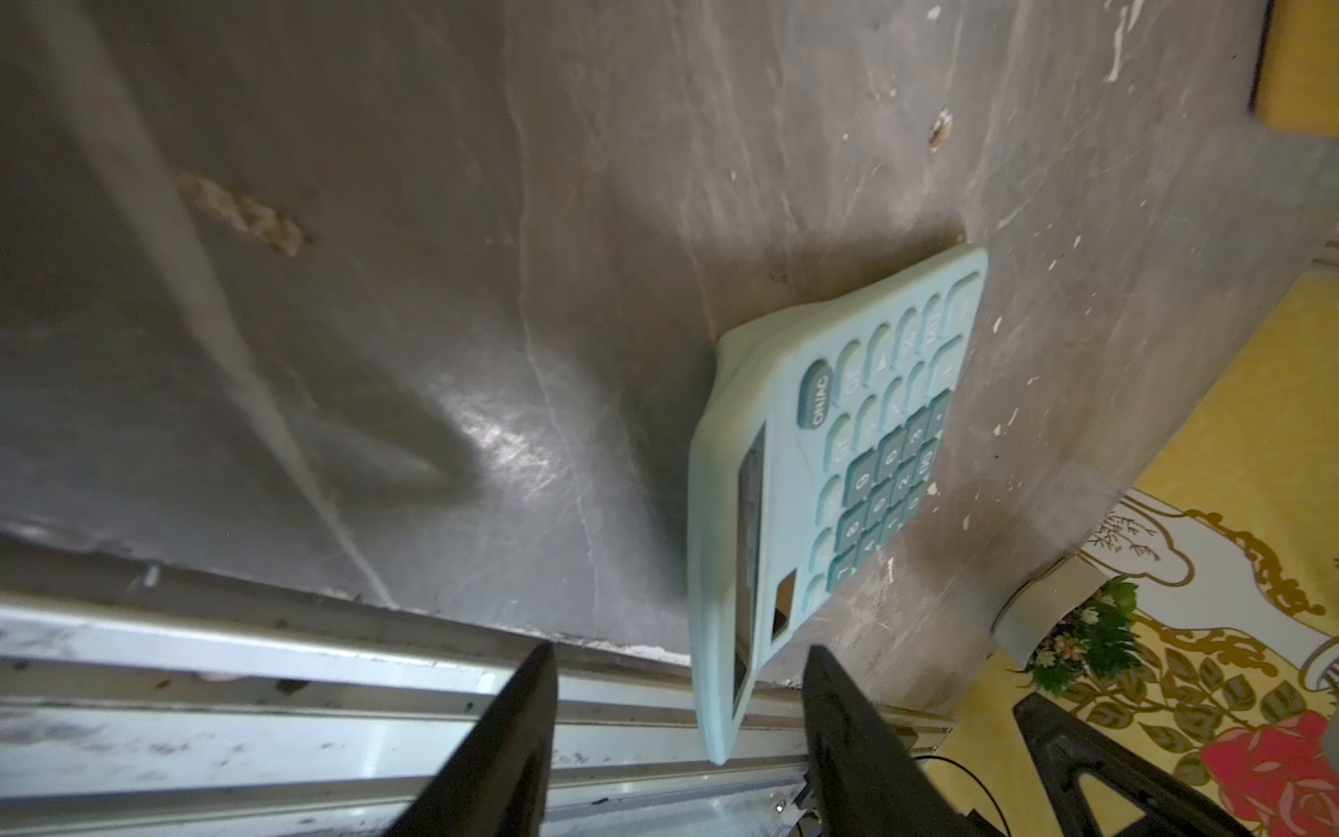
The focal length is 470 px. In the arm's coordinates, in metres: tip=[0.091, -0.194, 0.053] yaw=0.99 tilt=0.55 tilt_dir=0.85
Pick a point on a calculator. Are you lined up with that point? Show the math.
Calculator: pixel (820, 428)
Going straight down, the gripper lands at: (583, 517)
Offset right in the picture ≈ 0.061 m
Offset up in the picture ≈ 0.021 m
Picture right, in the arm's axes = (cos(yaw), sin(yaw)) = (cos(0.99), sin(0.99)) = (0.549, 0.836)
Picture up, in the arm's axes = (-sin(yaw), cos(yaw)) = (-0.836, 0.549)
Move = offset right × picture right + offset up × picture up = 0.061 × (0.549, 0.836) + 0.021 × (-0.836, 0.549) = (0.016, 0.063) m
Goal = tip + move = (0.091, -0.194) + (0.016, 0.063) = (0.107, -0.131) m
Length of the move = √(0.016² + 0.063²) = 0.065 m
Lined up (within 0.02 m)? 0.065 ≥ 0.02, so no
